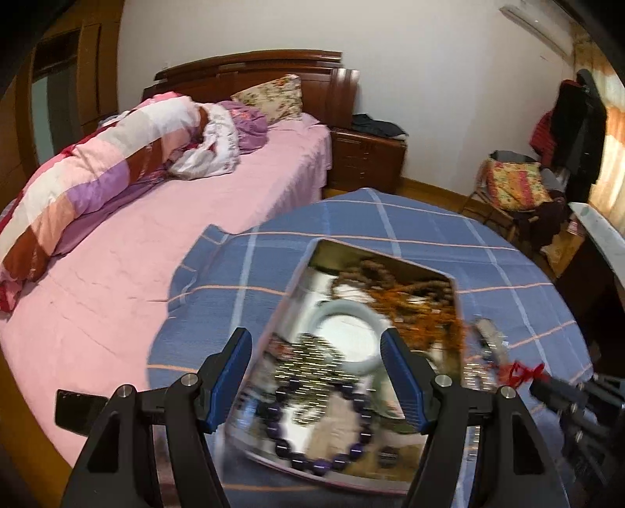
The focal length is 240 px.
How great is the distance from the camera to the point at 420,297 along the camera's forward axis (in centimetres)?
23.3

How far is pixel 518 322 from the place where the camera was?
0.744 ft

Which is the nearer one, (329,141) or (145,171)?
(145,171)

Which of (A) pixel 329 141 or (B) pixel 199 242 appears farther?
(A) pixel 329 141

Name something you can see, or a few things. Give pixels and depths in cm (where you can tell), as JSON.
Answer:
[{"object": "bed", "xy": [117, 254], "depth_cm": 43.3}, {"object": "chair", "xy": [482, 194], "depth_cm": 109.2}, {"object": "red cord", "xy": [524, 371]}, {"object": "bracelet", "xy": [324, 426]}]

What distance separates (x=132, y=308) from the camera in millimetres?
345

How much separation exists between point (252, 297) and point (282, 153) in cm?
93.6

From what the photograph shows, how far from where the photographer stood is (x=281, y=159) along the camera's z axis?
3.022 feet

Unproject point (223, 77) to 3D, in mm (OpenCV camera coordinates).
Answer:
(-711, -1502, 1322)

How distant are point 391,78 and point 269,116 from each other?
3.295 ft

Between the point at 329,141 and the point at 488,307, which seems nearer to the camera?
the point at 488,307

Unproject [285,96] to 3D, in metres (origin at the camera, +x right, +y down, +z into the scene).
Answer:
(-0.194, -1.137, 1.274)

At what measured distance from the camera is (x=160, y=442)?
0.386 ft

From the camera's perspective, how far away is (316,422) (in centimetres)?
14.7

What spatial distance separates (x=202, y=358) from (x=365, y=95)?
6.524 feet

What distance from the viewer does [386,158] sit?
1448 mm

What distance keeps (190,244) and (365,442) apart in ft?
1.648

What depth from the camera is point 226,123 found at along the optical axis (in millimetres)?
837
